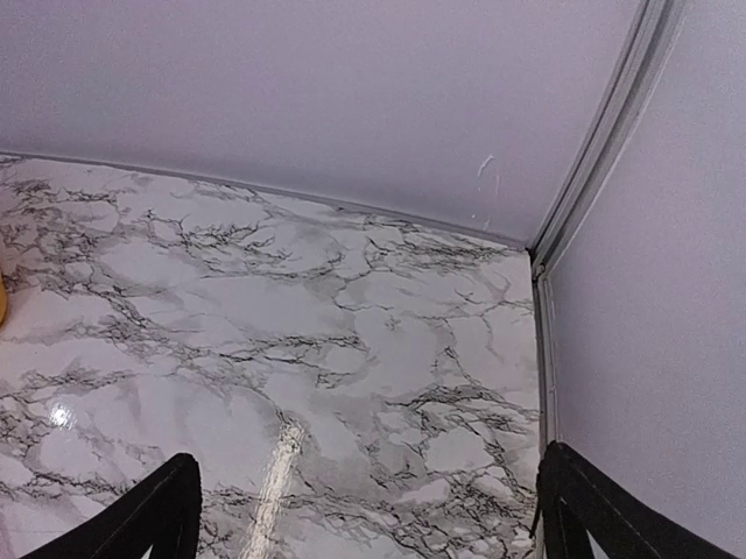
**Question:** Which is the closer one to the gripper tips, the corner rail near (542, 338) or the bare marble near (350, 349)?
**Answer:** the bare marble

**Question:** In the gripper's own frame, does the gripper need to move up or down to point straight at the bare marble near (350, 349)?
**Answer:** down

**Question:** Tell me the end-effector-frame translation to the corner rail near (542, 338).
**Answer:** 7.3 inches to the right / 5.5 inches down / 10.1 inches forward

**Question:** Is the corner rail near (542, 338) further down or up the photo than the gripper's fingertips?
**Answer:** up

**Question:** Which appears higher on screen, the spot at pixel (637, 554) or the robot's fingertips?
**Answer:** the robot's fingertips

